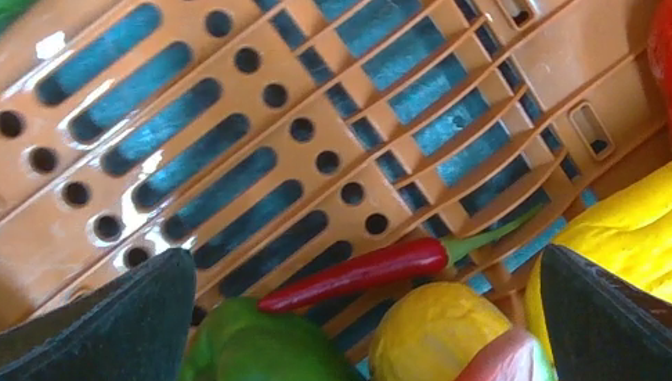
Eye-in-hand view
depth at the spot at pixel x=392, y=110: 8.9 inches
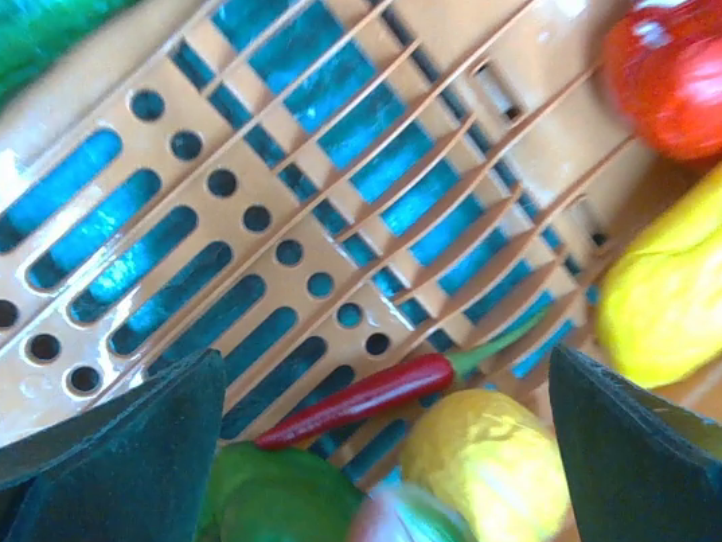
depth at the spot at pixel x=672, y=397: 8.3 inches
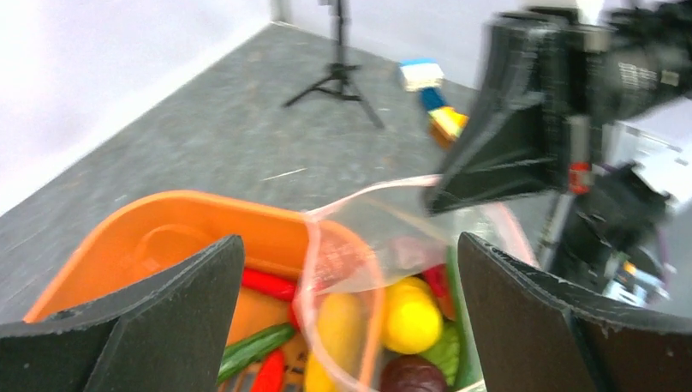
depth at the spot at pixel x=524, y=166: 8.8 inches
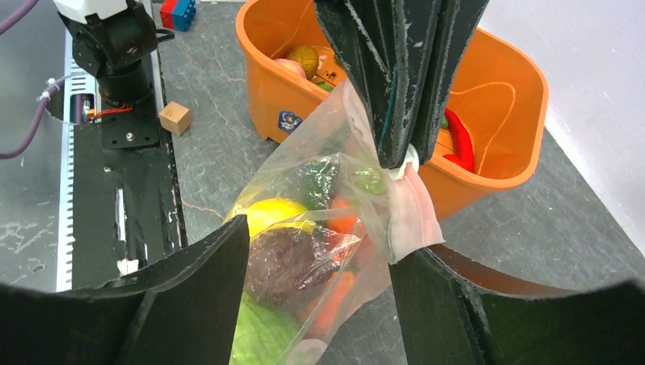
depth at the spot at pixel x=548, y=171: 23.8 inches
